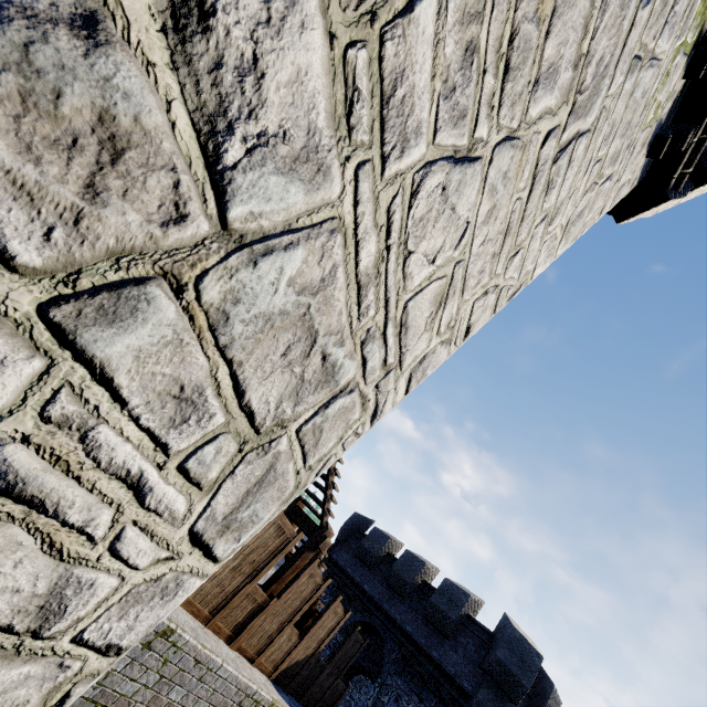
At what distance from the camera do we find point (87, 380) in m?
1.19

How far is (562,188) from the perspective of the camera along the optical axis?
3.61m

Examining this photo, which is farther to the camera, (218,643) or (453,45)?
(218,643)

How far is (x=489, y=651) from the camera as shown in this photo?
43.0ft

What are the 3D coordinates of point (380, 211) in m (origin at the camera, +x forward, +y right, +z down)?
(1.83, 0.14, -0.73)

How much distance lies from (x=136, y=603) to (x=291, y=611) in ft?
24.0

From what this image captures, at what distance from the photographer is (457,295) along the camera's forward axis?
9.89 feet

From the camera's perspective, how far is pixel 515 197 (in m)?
2.90

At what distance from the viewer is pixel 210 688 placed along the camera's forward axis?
19.4 feet

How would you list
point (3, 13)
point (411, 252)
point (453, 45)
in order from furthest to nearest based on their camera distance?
point (411, 252) > point (453, 45) > point (3, 13)

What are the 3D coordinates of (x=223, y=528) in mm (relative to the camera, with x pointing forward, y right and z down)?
(2176, -799, 1078)

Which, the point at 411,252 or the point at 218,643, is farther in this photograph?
the point at 218,643

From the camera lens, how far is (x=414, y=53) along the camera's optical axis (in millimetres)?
1514

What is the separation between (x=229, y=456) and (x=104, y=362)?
885 millimetres

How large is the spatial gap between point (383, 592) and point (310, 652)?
31.1 feet

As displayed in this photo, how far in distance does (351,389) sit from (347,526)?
21.0 m

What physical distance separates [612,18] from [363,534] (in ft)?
72.5

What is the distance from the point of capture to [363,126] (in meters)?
1.50

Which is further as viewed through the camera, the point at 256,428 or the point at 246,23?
the point at 256,428

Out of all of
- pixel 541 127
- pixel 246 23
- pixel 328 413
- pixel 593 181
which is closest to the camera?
pixel 246 23

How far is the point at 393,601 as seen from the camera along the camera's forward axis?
53.7ft

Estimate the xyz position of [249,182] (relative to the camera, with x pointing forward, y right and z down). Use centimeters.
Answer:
(127, -37, -61)

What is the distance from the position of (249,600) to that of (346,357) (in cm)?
696
